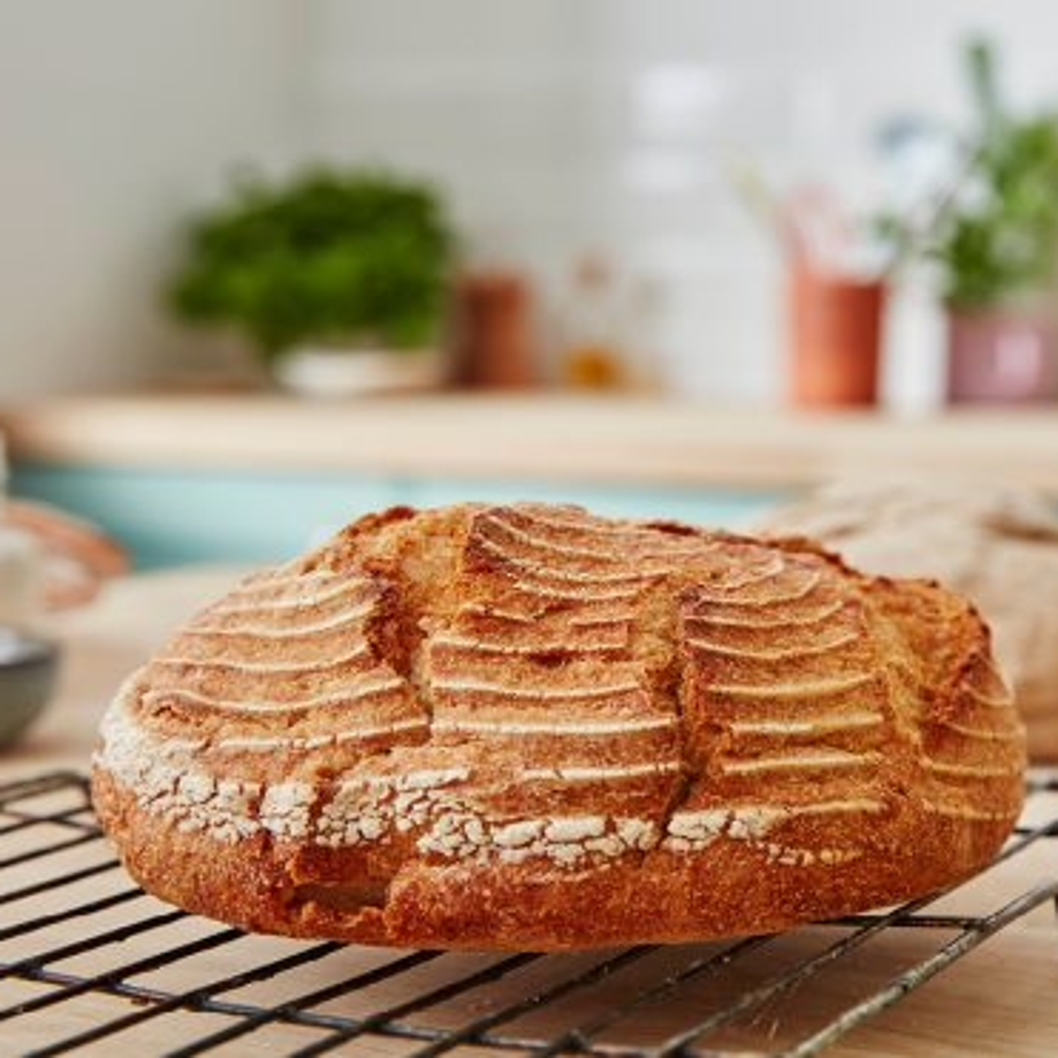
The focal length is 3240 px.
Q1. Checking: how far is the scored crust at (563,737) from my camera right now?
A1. 75.2 cm.

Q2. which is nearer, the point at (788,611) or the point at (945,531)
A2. The point at (788,611).

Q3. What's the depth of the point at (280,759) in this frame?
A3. 75.8 cm.

